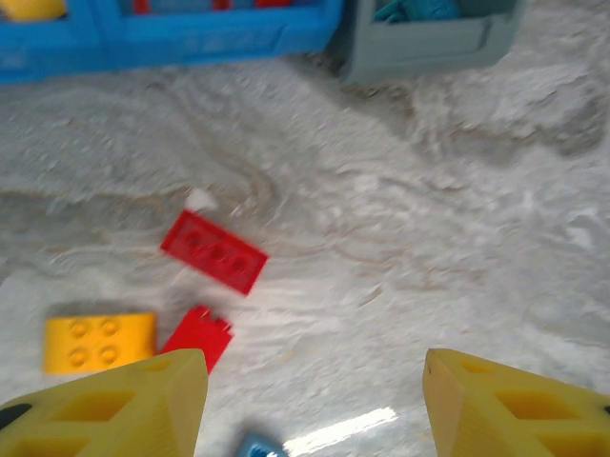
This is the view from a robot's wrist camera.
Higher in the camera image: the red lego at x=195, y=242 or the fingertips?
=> the red lego at x=195, y=242
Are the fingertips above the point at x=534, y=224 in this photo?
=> nope
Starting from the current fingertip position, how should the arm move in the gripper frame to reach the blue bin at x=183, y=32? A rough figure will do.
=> left: 8 cm, up: 8 cm, forward: 19 cm
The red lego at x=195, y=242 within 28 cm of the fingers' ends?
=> yep
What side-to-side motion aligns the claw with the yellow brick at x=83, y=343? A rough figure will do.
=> left: 13 cm
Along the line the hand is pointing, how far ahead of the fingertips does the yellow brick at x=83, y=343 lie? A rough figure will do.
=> about 10 cm
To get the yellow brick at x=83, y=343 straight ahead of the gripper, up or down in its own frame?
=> down
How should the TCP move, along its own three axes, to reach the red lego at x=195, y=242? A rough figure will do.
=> left: 8 cm, down: 4 cm, forward: 14 cm
